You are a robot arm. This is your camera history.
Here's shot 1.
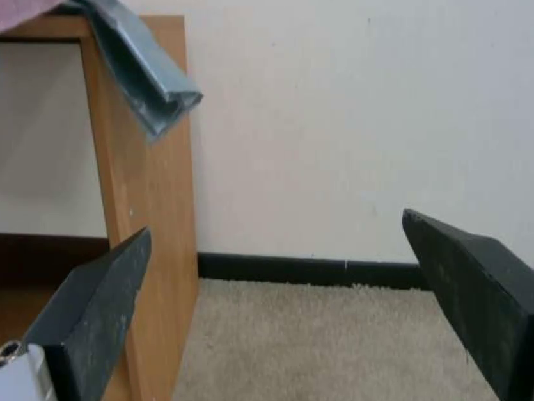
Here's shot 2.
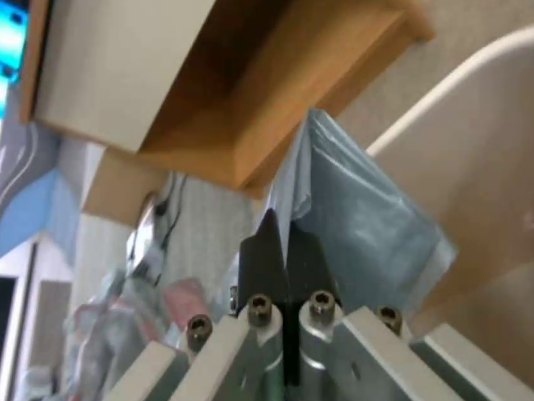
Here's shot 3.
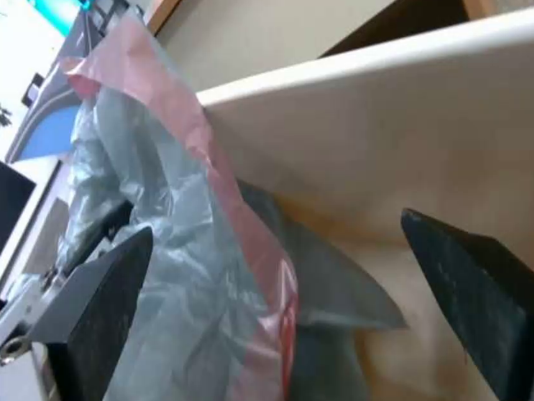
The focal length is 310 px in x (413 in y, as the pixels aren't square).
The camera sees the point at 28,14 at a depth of 473.5 cm.
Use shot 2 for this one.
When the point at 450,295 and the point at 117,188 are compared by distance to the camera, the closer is the point at 450,295.
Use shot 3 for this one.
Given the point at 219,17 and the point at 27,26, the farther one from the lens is the point at 27,26.
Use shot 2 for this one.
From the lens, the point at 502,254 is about 32.3 cm away.
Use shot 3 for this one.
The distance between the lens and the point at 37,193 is 519.3 cm.
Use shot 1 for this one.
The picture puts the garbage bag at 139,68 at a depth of 28.8 cm.
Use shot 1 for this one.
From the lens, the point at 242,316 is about 69.9 cm away.
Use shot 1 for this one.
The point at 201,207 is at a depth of 72.7 cm.
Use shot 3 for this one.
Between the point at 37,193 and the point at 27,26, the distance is 203.0 cm.
